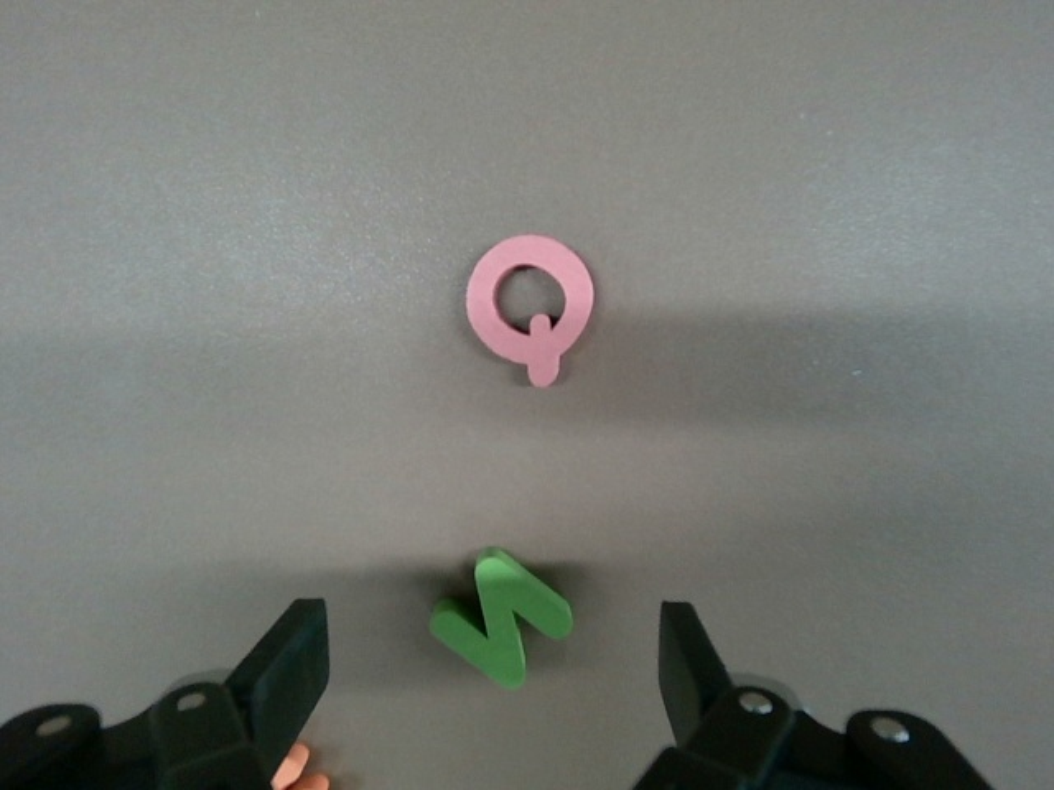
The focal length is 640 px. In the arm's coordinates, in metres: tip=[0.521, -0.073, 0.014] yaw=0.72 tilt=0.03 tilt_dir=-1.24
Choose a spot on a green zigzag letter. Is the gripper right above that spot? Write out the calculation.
Green zigzag letter: at (511, 591)
Going straight down, the gripper lands at: (495, 619)
Gap right in the picture ~ 0.004 m
Gap up in the picture ~ 0.008 m
Picture right, in the arm's axes = (cos(yaw), sin(yaw)) = (cos(0.72), sin(0.72)) = (0.752, 0.659)
Picture up, in the arm's axes = (-sin(yaw), cos(yaw)) = (-0.659, 0.752)
Move = gap right * picture right + gap up * picture up = 0.004 * (0.752, 0.659) + 0.008 * (-0.659, 0.752) = (-0.002, 0.009) m
New position = tip + move = (0.521, -0.073) + (-0.002, 0.009) = (0.519, -0.064) m
Length of the move = sqrt((-0.002)**2 + 0.009**2) = 0.009 m
Lined up (within 0.02 m)? 0.009 < 0.02, so yes
